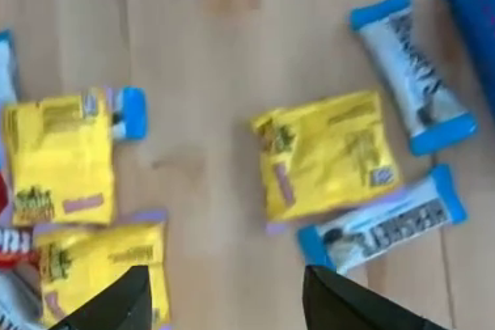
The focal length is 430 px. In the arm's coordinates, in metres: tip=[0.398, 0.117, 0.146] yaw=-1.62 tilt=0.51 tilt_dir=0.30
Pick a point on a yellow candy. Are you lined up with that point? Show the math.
Yellow candy: at (329, 168)
Where the gripper would land: (261, 274)
Error right in the picture ≈ 0.037 m
Error up in the picture ≈ 0.058 m
Picture right, in the arm's axes = (cos(yaw), sin(yaw)) = (cos(-1.62), sin(-1.62)) = (-0.049, -0.999)
Picture up, in the arm's axes = (-sin(yaw), cos(yaw)) = (0.999, -0.049)
Move = error right · picture right + error up · picture up = 0.037 · (-0.049, -0.999) + 0.058 · (0.999, -0.049) = (0.056, -0.040) m
Target = tip + move = (0.398, 0.117) + (0.056, -0.040) = (0.454, 0.077) m
Length of the move = √(0.056² + (-0.040)²) = 0.069 m
Lined up (within 0.02 m)? 0.069 ≥ 0.02, so no
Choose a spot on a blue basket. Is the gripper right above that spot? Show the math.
Blue basket: at (486, 15)
Where the gripper would land: (261, 274)
Error right in the picture ≈ 0.114 m
Error up in the picture ≈ 0.129 m
Picture right, in the arm's axes = (cos(yaw), sin(yaw)) = (cos(-1.62), sin(-1.62)) = (-0.049, -0.999)
Picture up, in the arm's axes = (-sin(yaw), cos(yaw)) = (0.999, -0.049)
Move = error right · picture right + error up · picture up = 0.114 · (-0.049, -0.999) + 0.129 · (0.999, -0.049) = (0.123, -0.120) m
Target = tip + move = (0.398, 0.117) + (0.123, -0.120) = (0.521, -0.003) m
Length of the move = √(0.123² + (-0.120)²) = 0.172 m
Lined up (within 0.02 m)? 0.172 ≥ 0.02, so no
